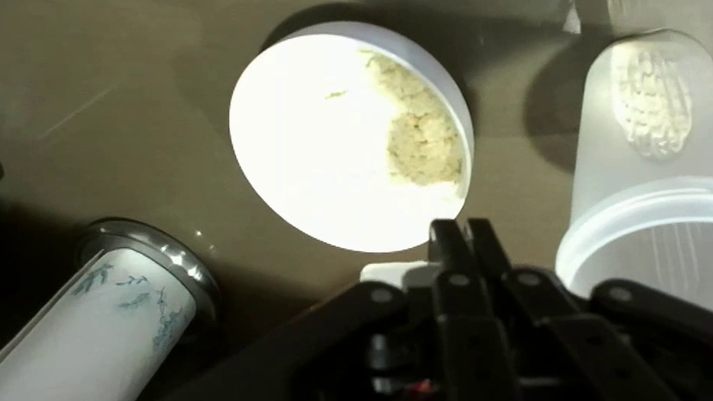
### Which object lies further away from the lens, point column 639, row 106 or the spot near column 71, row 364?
The spot near column 71, row 364

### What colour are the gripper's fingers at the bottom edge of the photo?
Black

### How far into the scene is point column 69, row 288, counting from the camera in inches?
21.9 inches

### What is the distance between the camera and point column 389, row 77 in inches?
13.1 inches

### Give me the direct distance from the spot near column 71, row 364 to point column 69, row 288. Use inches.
3.4 inches

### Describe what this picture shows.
A black gripper reaches over a brownish surface towards a white bowl with a pale crumbly substance in it, with a translucent plastic container to the right and a white cylinder with a blue-green plant pattern at the lower left.

